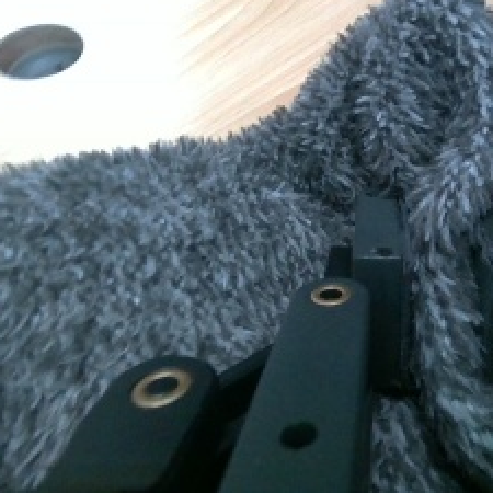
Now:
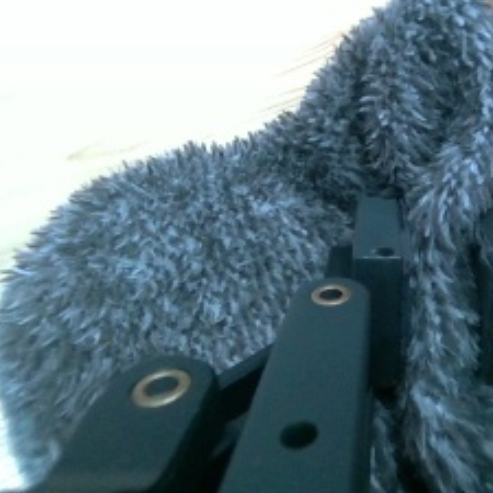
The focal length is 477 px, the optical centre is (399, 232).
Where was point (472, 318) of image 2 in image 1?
moved
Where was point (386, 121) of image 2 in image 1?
moved
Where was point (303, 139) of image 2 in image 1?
moved
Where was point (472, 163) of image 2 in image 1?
moved
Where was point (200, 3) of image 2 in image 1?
out of view
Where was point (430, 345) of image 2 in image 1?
moved
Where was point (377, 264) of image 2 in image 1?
on the gripper
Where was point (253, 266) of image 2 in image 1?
moved
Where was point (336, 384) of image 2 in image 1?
on the gripper
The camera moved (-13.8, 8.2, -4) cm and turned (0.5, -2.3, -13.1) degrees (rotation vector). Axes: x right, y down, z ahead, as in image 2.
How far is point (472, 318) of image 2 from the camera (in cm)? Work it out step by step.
Same point in image 1: it moved, so can't triangulate
Depth ≈ 8.6 cm
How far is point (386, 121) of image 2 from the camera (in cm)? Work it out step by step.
Same point in image 1: it moved, so can't triangulate
Depth ≈ 10.6 cm
